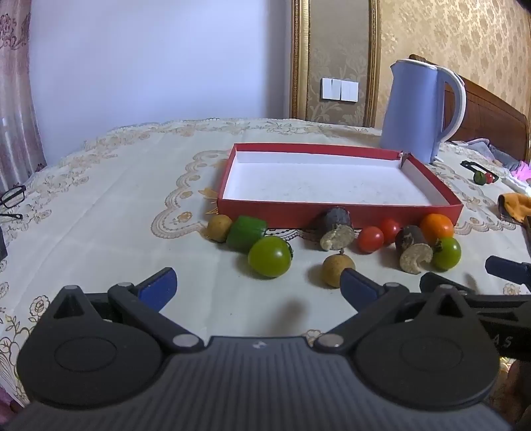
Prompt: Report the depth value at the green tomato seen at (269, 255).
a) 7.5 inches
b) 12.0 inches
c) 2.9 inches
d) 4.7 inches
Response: a

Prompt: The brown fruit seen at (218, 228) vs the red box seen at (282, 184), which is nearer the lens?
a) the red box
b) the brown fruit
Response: b

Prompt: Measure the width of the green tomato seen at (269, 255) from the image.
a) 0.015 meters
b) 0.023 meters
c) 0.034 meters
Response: c

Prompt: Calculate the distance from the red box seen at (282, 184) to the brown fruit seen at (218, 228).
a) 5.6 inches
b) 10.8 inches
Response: a

